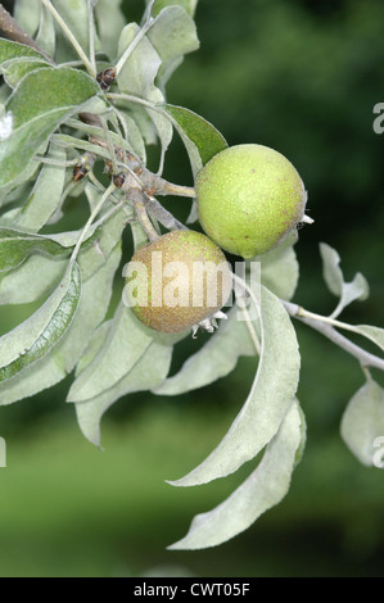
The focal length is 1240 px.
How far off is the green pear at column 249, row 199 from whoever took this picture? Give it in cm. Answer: About 33.4 centimeters
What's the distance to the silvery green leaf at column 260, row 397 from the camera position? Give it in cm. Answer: About 34.5 centimeters
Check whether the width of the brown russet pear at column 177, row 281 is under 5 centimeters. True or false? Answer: True
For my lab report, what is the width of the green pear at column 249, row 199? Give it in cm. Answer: About 3.0 centimeters
